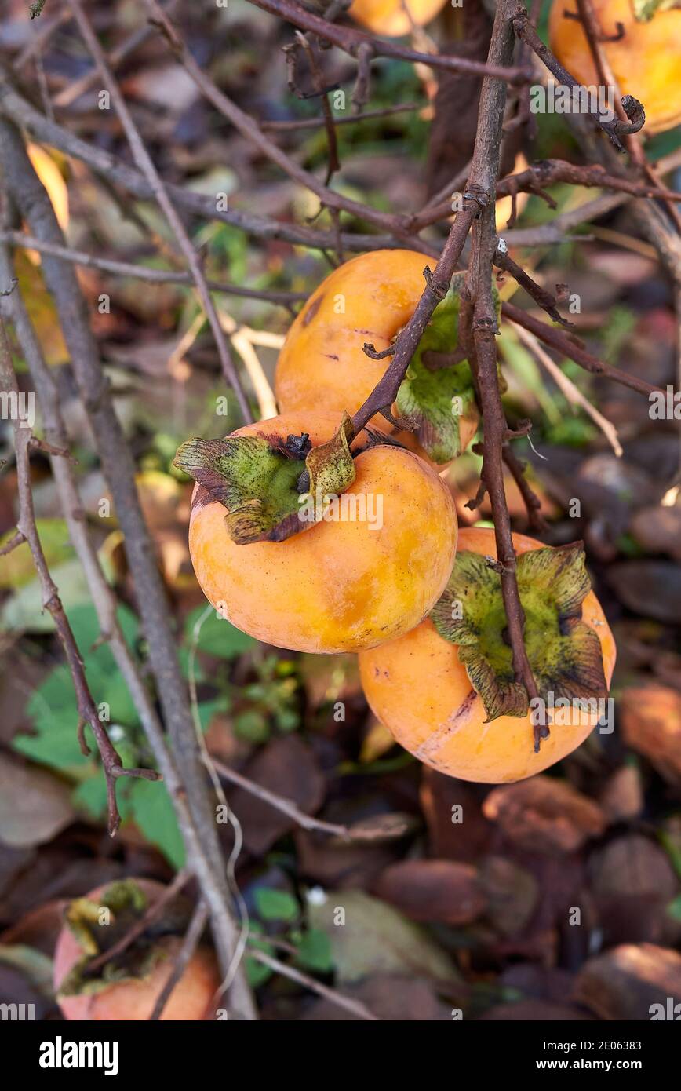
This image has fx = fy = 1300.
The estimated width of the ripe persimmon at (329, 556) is 7.3 centimetres.
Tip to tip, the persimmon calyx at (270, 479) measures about 4.9 centimetres.
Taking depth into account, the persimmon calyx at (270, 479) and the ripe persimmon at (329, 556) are 3.0 centimetres apart.
